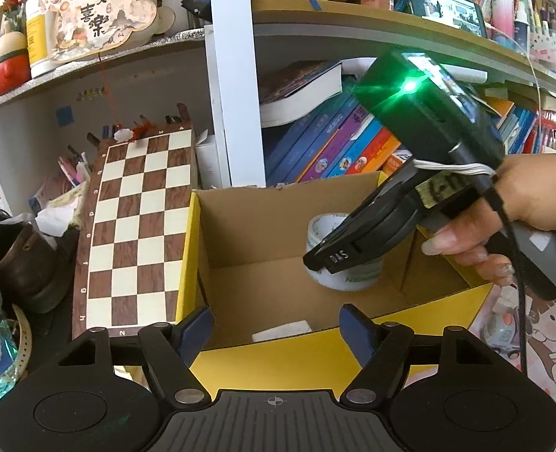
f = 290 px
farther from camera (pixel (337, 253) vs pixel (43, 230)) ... pixel (43, 230)
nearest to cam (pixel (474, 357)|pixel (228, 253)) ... pixel (474, 357)
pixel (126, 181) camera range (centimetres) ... 33.1
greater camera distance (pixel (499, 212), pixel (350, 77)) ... pixel (350, 77)
